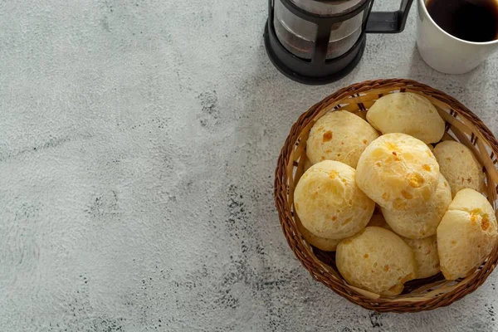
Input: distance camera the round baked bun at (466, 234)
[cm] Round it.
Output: About 63 cm.
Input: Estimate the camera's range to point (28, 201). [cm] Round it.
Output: About 75 cm.
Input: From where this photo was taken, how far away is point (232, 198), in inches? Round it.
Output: About 29 in.
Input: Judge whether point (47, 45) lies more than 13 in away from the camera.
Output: Yes.
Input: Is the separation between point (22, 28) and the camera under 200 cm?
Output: Yes.
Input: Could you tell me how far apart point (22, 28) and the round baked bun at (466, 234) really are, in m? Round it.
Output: About 0.46 m.
